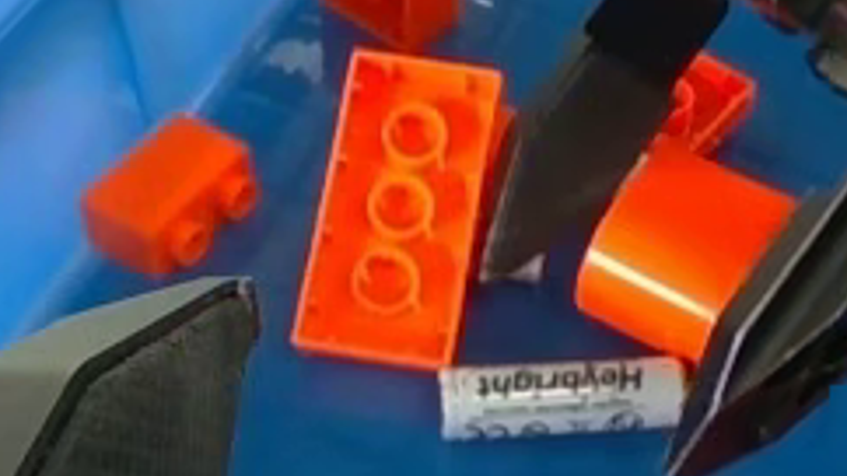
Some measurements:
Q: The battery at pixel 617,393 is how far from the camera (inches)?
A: It's about 10.1 inches away.
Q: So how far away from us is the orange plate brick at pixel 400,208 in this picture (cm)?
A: The camera is 26.4 centimetres from the orange plate brick at pixel 400,208.
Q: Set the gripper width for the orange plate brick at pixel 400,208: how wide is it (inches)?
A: About 1.2 inches.
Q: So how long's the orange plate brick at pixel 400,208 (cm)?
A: It's 5.9 centimetres long.
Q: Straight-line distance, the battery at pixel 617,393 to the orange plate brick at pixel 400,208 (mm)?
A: approx 55 millimetres
